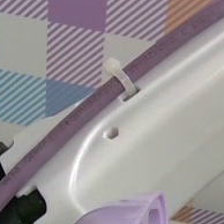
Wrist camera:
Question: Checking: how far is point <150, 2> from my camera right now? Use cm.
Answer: Roughly 68.0 cm.

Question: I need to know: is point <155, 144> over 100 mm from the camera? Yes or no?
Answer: Yes

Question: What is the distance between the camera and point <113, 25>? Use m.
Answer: Depth: 0.706 m.

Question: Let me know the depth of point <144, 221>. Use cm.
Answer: Estimated at 8.0 cm.

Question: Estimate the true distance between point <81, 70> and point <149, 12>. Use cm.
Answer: approx 14.1 cm

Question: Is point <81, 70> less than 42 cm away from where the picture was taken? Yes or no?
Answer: No

